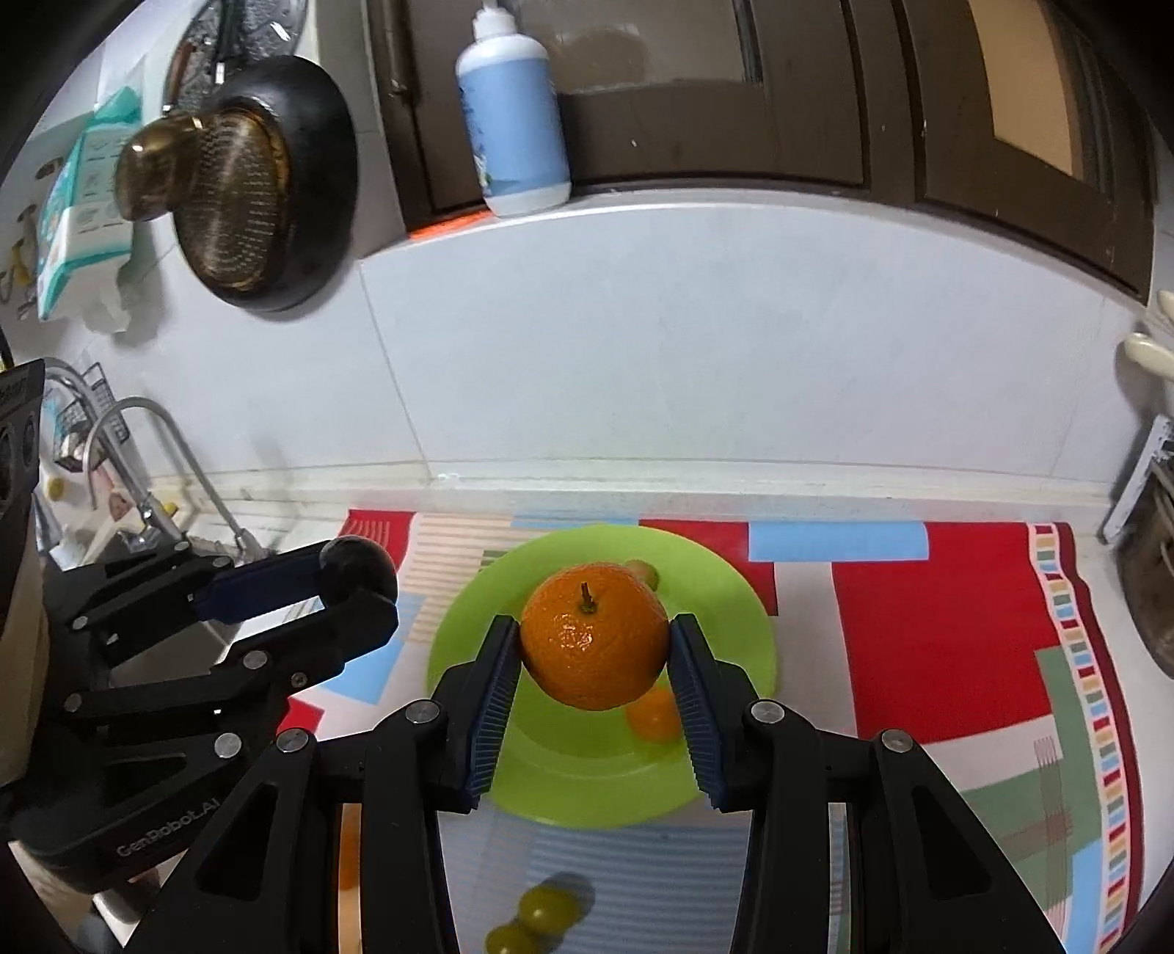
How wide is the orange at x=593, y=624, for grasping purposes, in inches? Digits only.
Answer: 1.5
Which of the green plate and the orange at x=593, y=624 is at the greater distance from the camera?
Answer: green plate
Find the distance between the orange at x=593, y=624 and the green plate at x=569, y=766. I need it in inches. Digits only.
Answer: 6.6
